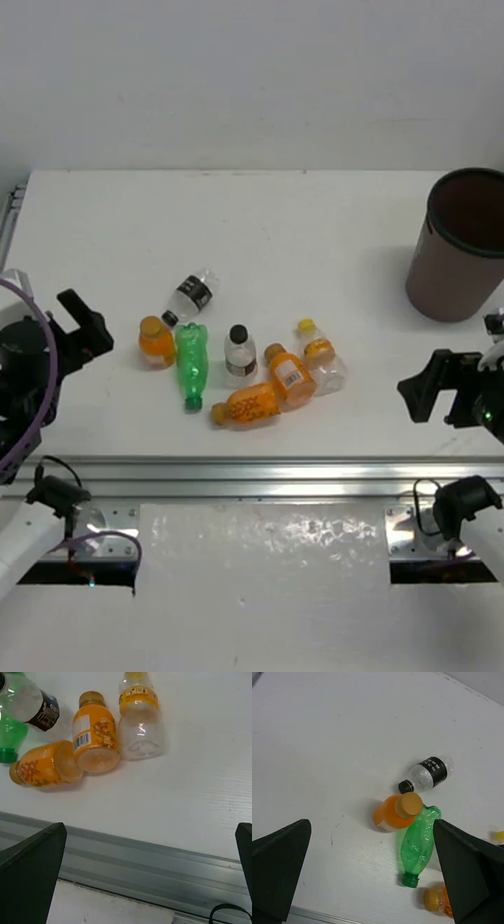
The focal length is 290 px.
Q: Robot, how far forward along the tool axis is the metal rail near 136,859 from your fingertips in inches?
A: Only counting the approach direction, the metal rail near 136,859 is forward of the fingertip plane by 4.2 inches.
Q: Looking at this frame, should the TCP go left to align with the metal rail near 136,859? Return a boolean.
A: True
